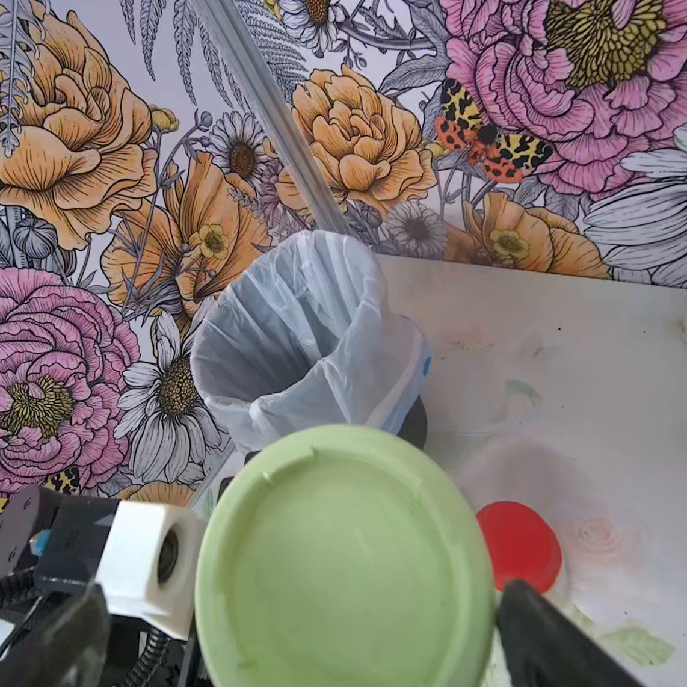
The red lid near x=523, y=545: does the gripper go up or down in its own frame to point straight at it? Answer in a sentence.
To aim directly at the red lid near x=523, y=545, the end effector must shift, in its own frame, down.
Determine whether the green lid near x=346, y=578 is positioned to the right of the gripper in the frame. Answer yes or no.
yes
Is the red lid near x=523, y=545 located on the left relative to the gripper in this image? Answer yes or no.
no
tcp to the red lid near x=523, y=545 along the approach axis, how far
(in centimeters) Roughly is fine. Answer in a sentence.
The approach-axis offset between the TCP and the red lid near x=523, y=545 is 18 cm.
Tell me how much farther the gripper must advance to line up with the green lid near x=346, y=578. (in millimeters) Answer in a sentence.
Along the gripper's pointing direction, the green lid near x=346, y=578 lies ahead of the fingertips by 6 mm.
